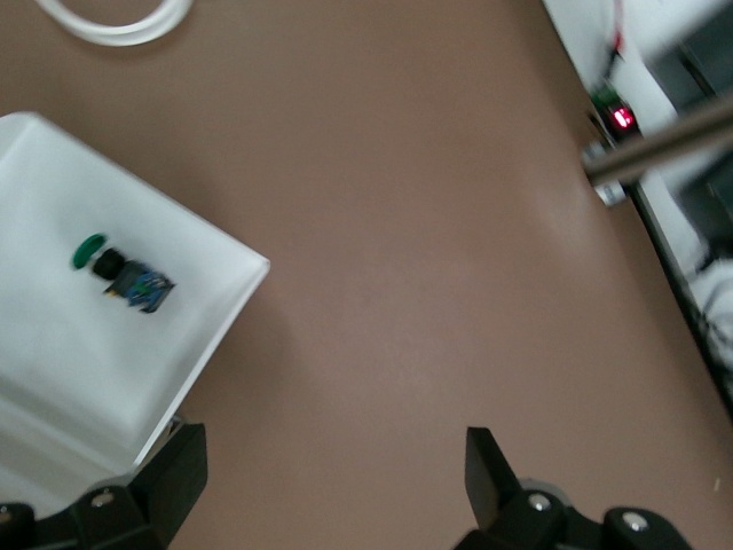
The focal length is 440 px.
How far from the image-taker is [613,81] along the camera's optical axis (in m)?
0.535

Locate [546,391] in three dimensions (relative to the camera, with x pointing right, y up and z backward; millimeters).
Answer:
(220, -142, -547)

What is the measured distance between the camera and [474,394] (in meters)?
0.533

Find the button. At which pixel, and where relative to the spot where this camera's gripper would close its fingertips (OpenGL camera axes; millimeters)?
[120,273], offset (-204, 63, -216)

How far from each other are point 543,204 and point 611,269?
0.403 feet

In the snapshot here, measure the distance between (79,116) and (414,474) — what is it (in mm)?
550

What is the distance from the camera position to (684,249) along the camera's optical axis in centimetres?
55.1

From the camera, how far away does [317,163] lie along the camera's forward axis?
514mm

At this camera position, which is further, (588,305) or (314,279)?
(588,305)

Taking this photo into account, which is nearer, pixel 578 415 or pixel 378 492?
pixel 378 492

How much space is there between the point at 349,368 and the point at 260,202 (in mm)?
216

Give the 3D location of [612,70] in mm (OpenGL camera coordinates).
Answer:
(292, 248, -528)

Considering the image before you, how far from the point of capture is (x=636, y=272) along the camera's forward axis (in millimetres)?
569

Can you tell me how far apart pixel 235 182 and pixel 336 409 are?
0.282m

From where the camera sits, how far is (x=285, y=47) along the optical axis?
1.681 ft

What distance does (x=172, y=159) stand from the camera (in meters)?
0.490

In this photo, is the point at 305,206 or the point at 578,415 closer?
the point at 305,206

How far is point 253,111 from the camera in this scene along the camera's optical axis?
1.655 feet
